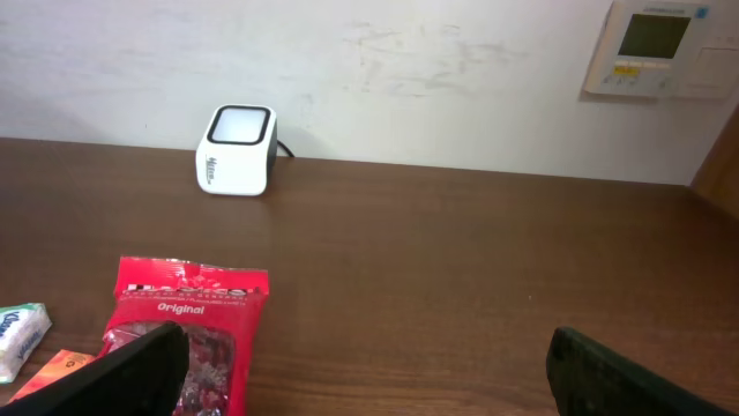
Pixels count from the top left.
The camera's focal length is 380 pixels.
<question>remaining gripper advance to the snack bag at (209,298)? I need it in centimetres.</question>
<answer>Approx. 14.8 centimetres</answer>
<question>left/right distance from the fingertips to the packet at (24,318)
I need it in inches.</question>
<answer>9.7 inches to the left</answer>
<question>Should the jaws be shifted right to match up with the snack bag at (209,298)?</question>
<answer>No</answer>
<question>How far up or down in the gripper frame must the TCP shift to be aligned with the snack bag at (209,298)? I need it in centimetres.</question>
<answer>10.4 centimetres down</answer>
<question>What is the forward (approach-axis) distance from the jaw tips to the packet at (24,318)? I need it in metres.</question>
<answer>Approx. 0.137 metres</answer>
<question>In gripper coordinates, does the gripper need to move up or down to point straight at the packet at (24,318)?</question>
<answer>Down</answer>
